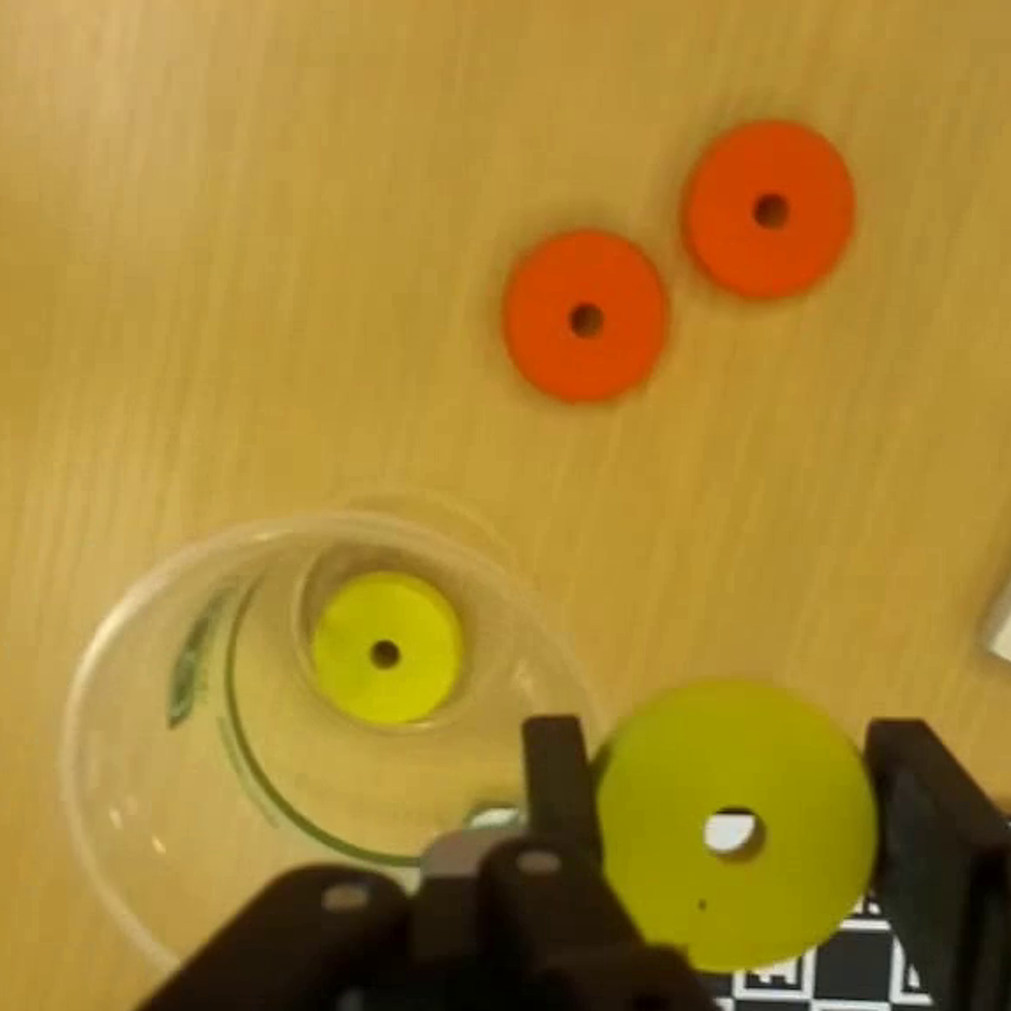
Operator: Sweeping your eyes across from the left edge, would the orange disc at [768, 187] be seen before or after the midpoint?
Robot: after
Operator: After mirroring the image top-to-bottom, which would appear higher, the orange disc or the yellow coin at [385, 641]?
Robot: the yellow coin
Operator: To wedge a folded napkin into the gap between the orange disc and the yellow coin at [385, 641], which side of the orange disc should it go against, from the camera's view: right or left?
Robot: left
